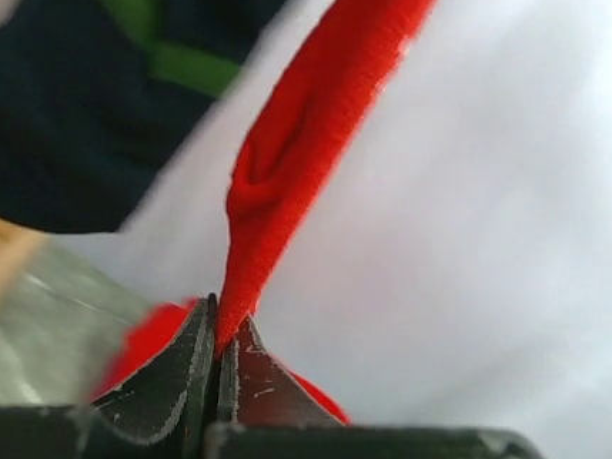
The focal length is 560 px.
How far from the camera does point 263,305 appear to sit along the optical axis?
51.5 cm

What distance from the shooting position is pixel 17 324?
0.36m

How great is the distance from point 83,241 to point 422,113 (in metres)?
0.30

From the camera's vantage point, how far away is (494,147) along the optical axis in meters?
0.47

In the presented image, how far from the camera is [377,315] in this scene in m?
0.53

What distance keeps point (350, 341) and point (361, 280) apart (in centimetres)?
6.8

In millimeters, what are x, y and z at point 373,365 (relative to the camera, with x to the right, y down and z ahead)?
(65, 135, 556)

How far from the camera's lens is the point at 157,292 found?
0.49m

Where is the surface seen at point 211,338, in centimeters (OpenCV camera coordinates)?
(-1.9, 2.3, 11.3)

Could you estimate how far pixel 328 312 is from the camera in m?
0.53

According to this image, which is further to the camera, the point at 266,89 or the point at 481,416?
the point at 481,416

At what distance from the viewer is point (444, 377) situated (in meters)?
0.57

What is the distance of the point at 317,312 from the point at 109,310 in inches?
7.49

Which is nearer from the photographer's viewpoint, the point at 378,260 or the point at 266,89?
the point at 266,89

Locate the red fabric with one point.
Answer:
(321, 116)

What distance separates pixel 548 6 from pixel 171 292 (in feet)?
1.24

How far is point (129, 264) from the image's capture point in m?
0.48

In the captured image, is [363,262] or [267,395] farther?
[363,262]
